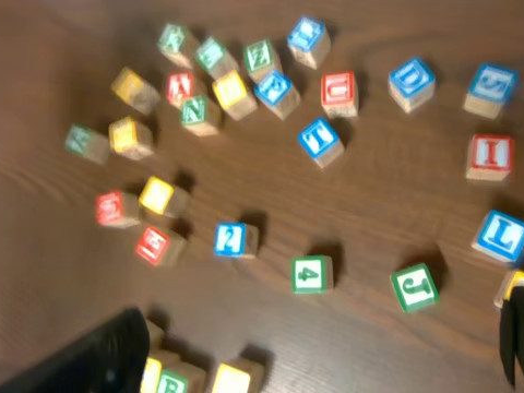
Tapping the green block at (413, 283) on its left side as the camera sees it: will that move the green block at (413, 283) away from the blue-bordered cube at (503, 235)?
No
After a horizontal flip of this photo, the gripper would be on which side of the blue-bordered cube at (503, 235): right or left?
Right
If the green block at (413, 283) swapped spots with whatever lies at the centre of the frame, would the centre item head left or right?
Right
